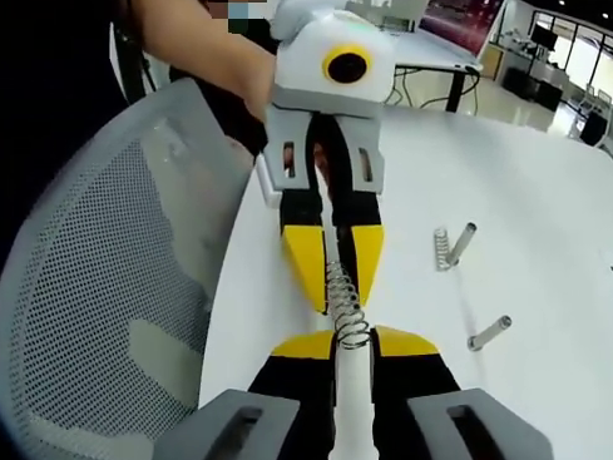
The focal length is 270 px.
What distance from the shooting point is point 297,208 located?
0.15 meters

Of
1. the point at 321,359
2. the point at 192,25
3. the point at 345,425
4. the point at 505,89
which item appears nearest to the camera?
the point at 321,359

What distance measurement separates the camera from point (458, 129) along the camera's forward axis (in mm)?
481

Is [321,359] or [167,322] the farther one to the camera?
[167,322]

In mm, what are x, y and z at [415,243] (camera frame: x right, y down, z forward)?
(123, 17, 284)

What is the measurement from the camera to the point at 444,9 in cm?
41.5

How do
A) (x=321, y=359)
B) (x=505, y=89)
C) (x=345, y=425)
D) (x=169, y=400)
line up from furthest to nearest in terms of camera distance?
(x=505, y=89) → (x=169, y=400) → (x=345, y=425) → (x=321, y=359)

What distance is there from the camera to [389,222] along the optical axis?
1.012 ft

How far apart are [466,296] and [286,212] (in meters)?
0.21

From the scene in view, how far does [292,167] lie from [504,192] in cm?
37.3

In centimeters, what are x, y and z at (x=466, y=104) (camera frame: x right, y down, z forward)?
(197.2, -157.8, 261.7)

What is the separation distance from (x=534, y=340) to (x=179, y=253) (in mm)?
381

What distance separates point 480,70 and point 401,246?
0.39 m

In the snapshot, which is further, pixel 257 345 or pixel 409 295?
pixel 409 295

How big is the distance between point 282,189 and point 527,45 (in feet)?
18.55

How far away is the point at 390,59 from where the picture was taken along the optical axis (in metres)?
0.11

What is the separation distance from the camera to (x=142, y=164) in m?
0.22

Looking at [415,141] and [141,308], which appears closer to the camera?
[141,308]

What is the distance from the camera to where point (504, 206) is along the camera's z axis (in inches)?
12.53

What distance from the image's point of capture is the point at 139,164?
0.719 ft

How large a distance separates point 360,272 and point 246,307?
0.14 meters

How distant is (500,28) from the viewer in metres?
3.02

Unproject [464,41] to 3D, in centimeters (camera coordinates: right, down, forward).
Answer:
(30.6, -38.3, 36.6)
